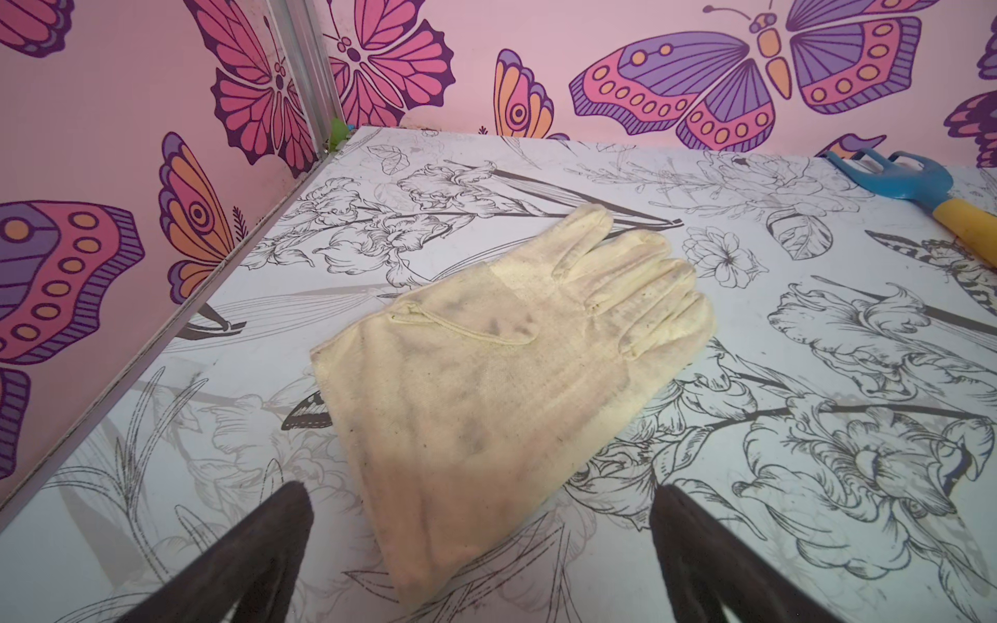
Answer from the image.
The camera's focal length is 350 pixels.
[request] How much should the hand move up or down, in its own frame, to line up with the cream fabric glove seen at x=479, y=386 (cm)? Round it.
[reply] 3 down
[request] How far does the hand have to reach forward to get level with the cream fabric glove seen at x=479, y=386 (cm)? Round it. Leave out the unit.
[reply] 9
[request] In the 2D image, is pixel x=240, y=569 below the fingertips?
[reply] yes
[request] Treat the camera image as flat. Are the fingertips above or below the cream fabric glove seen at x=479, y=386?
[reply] below
